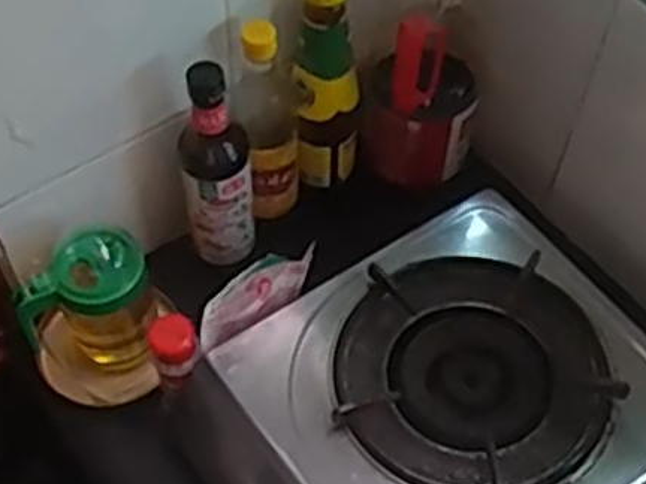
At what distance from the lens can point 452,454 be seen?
78.5 centimetres

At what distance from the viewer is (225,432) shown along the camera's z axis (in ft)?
2.834

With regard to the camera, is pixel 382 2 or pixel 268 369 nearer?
pixel 268 369

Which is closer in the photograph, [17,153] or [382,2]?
[17,153]

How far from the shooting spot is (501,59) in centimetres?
97.6

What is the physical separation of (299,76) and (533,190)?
0.288 meters

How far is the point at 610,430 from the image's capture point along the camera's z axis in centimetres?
78.1

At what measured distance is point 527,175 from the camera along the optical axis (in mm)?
1030

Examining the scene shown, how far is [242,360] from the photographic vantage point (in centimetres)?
85.8

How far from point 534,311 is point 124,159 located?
15.77 inches

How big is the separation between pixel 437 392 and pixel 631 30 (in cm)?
35.0

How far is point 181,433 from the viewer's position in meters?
0.908

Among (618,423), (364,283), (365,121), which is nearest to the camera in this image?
(618,423)

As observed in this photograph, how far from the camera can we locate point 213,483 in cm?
87.5

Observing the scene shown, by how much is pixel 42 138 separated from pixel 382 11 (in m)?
0.342

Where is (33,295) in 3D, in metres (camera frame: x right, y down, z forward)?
(-0.255, 0.047, 0.837)

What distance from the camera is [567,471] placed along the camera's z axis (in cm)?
76.3

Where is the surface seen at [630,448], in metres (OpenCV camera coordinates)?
(0.248, 0.168, 0.772)

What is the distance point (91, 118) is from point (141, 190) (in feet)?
0.378

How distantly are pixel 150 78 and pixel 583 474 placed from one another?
1.634 feet

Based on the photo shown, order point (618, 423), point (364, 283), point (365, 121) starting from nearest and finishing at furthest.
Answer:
1. point (618, 423)
2. point (364, 283)
3. point (365, 121)

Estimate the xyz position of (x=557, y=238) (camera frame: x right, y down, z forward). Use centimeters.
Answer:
(24.8, -0.1, 104.3)
